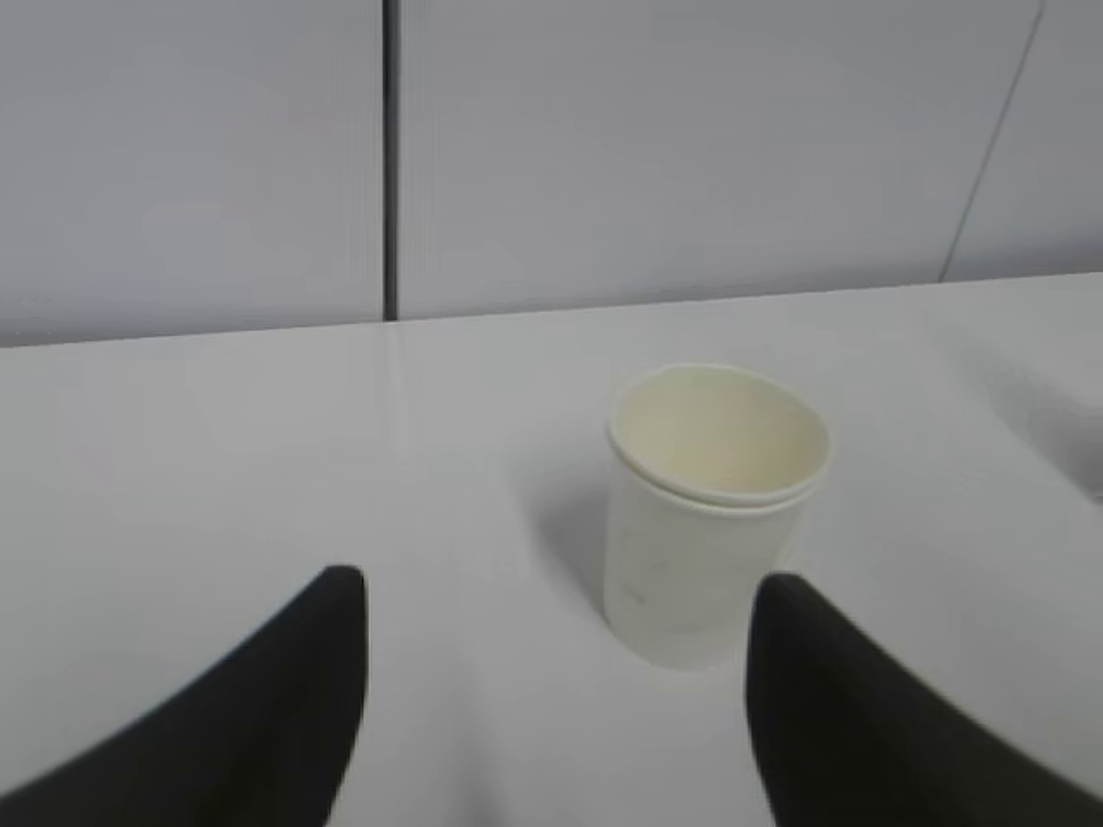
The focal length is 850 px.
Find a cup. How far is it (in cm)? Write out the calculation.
Position in the image: (721, 452)
Edge pixels: (620, 638), (752, 375)
Size in pixels = √((752 - 620)² + (638 - 375)²) = 294 px
Actual size ≈ 10.4 cm
Distance = focal length × actual size / size in pixels = 850 × 10.4 / 294 = 30.1 cm
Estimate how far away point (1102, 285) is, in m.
0.61
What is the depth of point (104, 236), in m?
0.43
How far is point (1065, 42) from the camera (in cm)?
53.8
